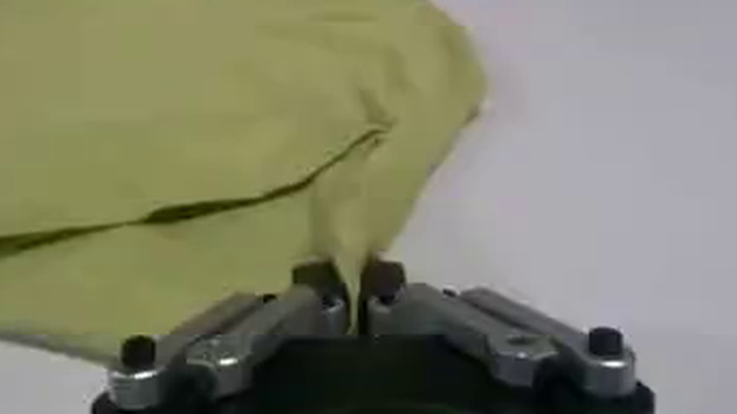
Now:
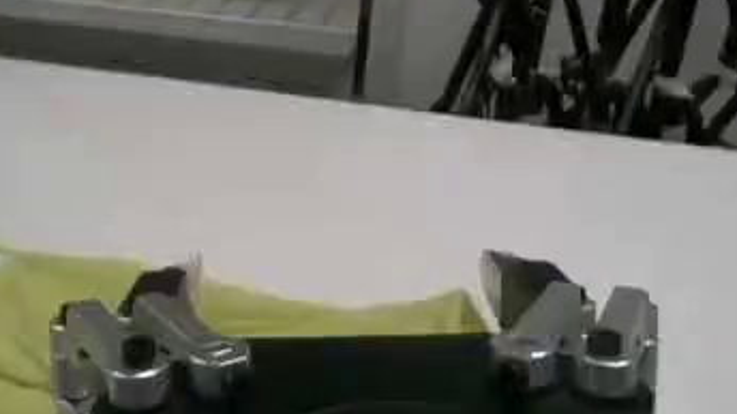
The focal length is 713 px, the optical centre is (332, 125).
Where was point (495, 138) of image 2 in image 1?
out of view
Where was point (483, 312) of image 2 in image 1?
[464, 71]
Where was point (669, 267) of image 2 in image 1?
[666, 26]
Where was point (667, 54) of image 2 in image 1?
out of view
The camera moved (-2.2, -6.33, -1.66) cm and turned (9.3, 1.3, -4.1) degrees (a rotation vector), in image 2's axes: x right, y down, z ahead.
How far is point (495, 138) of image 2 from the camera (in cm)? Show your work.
In image 1: out of view, so can't triangulate
Estimated depth ~ 59.4 cm
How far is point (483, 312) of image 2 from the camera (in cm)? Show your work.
In image 1: (464, 71)
Lens distortion: small
With the camera's turn undone = (464, 71) rotated by (-9.3, -1.3, 4.1) degrees = (447, 196)
Disparity in y = 196 - 312 = -116 px
Pixels from centre = 196 - 125 = 71 px
Depth = (focal length * move down - pixels from centre * move ahead) / disparity = (713 * (-6.33) - 71 * (-1.66)) / (-116) = (-4513.29 - (-117.86)) / (-116) = -4395.43 / (-116) = 37.9 cm
